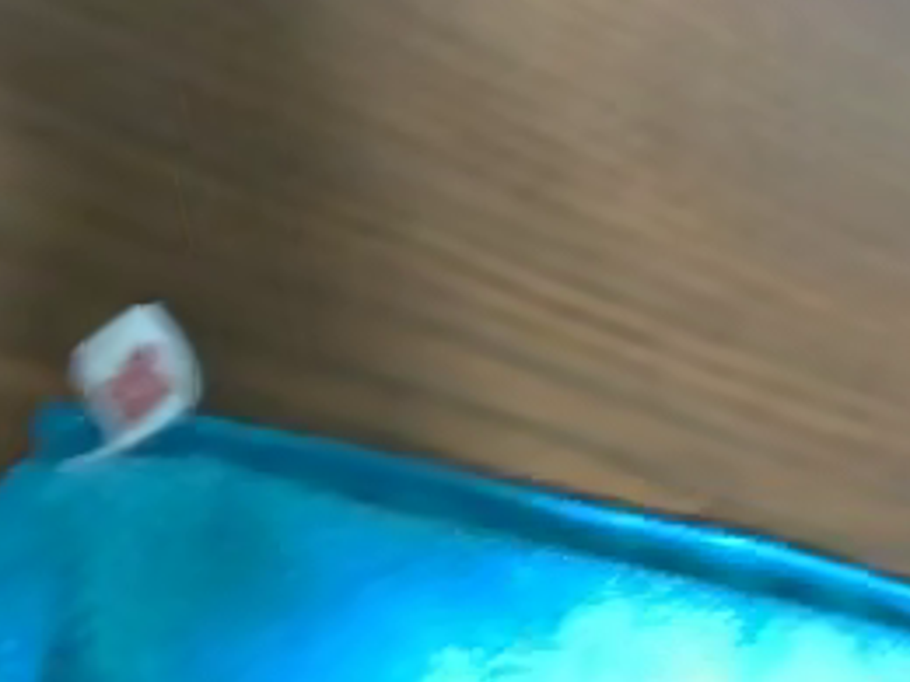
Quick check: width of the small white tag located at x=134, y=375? About 18 mm across.
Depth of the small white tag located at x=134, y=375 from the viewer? 174 mm, roughly.
